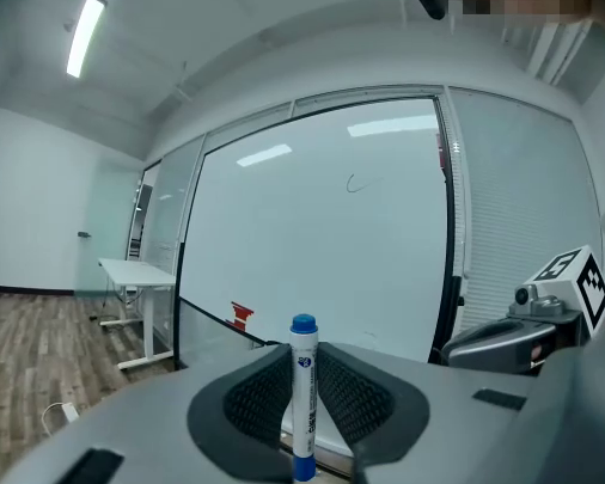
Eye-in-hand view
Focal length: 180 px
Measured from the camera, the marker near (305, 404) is 9.4 cm away.
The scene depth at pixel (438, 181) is 40.8 cm.
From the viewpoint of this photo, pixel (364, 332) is 42.7 cm away.
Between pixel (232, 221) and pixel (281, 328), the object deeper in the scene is pixel (232, 221).
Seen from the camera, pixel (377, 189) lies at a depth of 48.5 cm.
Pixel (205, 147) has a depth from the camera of 171.6 cm.
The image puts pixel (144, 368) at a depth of 98.4 cm.
